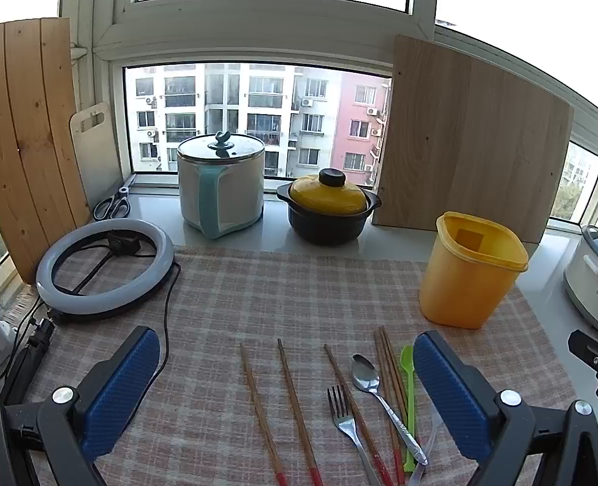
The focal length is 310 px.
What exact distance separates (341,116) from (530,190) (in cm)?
52.7

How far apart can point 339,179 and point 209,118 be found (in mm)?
351

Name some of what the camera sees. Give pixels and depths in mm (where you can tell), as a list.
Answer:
- glazed balcony window [257, 114]
- yellow-lidded clay pot [329, 208]: 528 mm
- cutting board [22, 139]

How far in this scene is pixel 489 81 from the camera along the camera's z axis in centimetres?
50.6

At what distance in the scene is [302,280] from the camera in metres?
0.483

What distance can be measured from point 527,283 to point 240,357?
1.987 feet

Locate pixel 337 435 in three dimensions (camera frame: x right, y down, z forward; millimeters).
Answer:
(44, 206, 281)

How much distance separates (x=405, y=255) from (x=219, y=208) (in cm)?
35.9

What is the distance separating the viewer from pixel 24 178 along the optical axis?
0.344 m

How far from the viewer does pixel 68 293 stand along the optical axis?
359 millimetres

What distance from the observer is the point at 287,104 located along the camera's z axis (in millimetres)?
650

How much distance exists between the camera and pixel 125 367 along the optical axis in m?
0.079

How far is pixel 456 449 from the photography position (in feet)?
0.858

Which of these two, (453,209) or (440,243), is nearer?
(440,243)

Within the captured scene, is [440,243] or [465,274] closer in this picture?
[465,274]

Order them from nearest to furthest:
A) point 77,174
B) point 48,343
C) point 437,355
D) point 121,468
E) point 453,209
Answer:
point 437,355 → point 121,468 → point 48,343 → point 77,174 → point 453,209

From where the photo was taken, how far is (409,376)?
13.45 inches

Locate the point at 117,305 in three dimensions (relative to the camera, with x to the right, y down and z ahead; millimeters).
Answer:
(-244, 85, 358)
